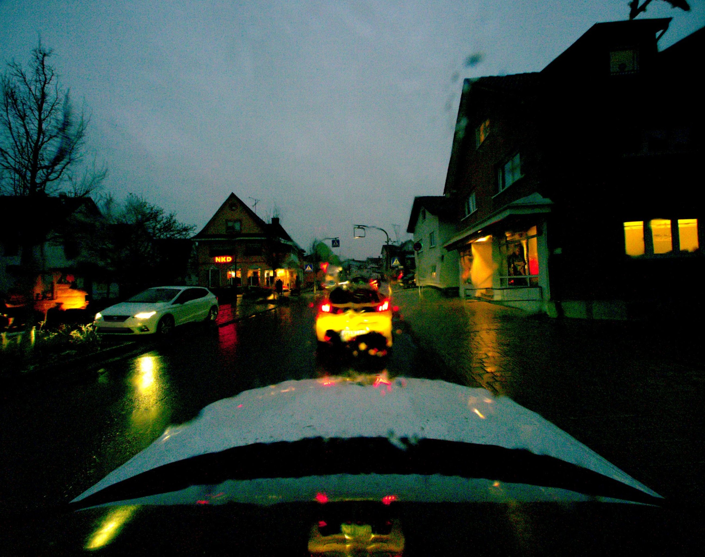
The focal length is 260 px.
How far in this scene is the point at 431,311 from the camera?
1093 cm

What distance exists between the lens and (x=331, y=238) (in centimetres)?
2883

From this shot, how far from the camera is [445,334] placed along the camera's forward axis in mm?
6793

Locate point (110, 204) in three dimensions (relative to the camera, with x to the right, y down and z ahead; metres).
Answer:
(-5.57, -1.62, 5.95)

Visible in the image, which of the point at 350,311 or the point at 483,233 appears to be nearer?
the point at 350,311

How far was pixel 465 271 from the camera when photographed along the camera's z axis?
15957 millimetres

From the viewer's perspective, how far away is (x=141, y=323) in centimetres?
728

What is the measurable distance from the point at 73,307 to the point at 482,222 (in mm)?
16461

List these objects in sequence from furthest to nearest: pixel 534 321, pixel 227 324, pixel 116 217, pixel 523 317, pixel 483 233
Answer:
pixel 116 217, pixel 483 233, pixel 227 324, pixel 523 317, pixel 534 321

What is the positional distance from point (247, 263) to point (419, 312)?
96.4 feet

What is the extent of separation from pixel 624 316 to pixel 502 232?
4744 mm

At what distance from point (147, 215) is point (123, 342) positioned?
11.6 m

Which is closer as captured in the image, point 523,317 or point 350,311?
point 350,311

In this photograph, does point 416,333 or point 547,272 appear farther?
point 547,272

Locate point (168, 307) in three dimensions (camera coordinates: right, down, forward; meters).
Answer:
(-5.76, 0.92, 8.02)

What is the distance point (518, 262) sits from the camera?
402 inches

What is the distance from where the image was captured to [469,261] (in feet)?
50.4

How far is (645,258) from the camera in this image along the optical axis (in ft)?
26.7

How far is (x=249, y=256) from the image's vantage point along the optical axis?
1359 inches

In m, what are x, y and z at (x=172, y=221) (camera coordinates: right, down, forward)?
(-11.56, -3.42, 16.47)

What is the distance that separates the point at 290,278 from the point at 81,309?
1054 inches

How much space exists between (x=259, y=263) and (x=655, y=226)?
34.5 m

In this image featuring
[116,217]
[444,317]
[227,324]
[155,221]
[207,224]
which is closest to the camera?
[444,317]
